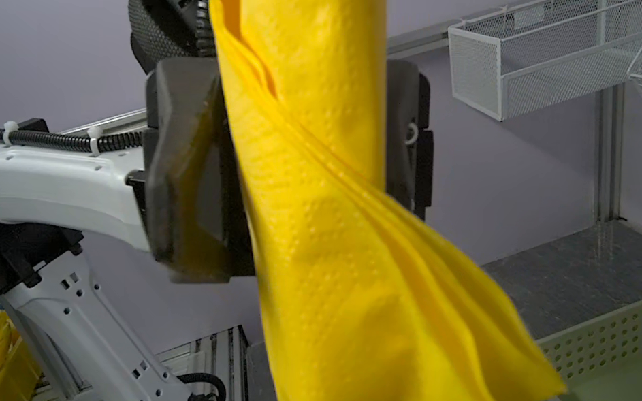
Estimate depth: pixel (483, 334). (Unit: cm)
7.0
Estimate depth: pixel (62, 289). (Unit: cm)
41.3
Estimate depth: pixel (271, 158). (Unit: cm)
7.4
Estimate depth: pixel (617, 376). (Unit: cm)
54.7
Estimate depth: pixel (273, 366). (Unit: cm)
9.7
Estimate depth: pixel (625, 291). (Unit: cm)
67.8
